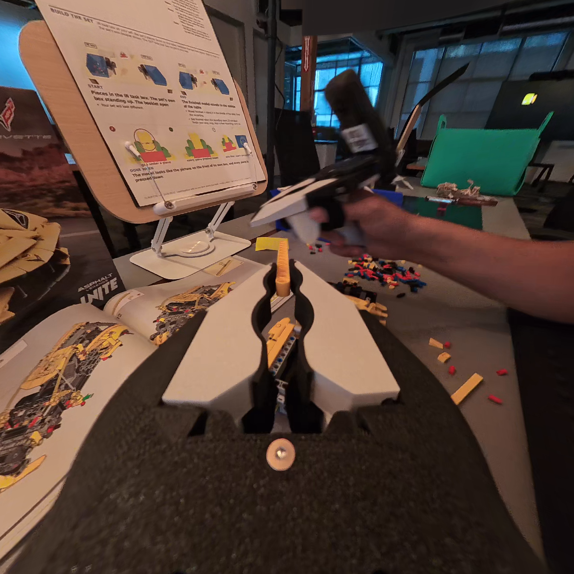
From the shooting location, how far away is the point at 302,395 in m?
0.230

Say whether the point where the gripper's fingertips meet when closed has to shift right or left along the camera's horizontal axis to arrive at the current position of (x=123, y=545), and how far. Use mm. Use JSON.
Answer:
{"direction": "left", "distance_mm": 26}

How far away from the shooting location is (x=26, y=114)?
0.848ft

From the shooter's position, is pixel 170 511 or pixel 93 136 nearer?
pixel 170 511

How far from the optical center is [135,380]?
68 mm

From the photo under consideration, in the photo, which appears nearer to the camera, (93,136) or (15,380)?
(15,380)

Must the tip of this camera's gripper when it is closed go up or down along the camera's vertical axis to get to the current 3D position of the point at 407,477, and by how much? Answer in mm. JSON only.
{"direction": "down", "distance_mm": 51}

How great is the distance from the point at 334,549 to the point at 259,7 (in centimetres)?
624.0

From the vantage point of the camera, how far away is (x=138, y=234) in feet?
7.599

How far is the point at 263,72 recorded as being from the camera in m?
4.666

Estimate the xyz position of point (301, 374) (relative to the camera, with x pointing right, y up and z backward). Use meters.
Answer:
(0.005, -0.029, -0.081)

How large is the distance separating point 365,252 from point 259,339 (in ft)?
0.916

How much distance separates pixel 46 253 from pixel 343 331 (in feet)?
1.246

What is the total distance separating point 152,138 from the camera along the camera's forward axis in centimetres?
36.1

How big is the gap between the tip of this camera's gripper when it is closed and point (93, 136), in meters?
0.343

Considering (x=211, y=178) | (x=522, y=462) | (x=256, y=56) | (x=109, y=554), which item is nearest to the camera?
(x=109, y=554)

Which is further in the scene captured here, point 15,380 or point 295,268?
point 15,380

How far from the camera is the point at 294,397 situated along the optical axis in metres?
0.231

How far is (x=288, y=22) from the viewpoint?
4.504 meters

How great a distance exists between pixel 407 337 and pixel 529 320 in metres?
0.173

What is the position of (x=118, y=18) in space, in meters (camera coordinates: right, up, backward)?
(-0.234, 0.372, -0.335)

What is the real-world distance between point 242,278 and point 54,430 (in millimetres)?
300

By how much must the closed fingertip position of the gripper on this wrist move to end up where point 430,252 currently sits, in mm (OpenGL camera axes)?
(183, 30, -153)

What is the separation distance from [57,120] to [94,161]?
0.049 m

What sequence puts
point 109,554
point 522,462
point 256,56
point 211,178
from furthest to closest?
1. point 256,56
2. point 211,178
3. point 522,462
4. point 109,554

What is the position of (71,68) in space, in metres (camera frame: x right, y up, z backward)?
(-0.262, 0.267, -0.294)

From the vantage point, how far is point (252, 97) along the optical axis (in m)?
4.543
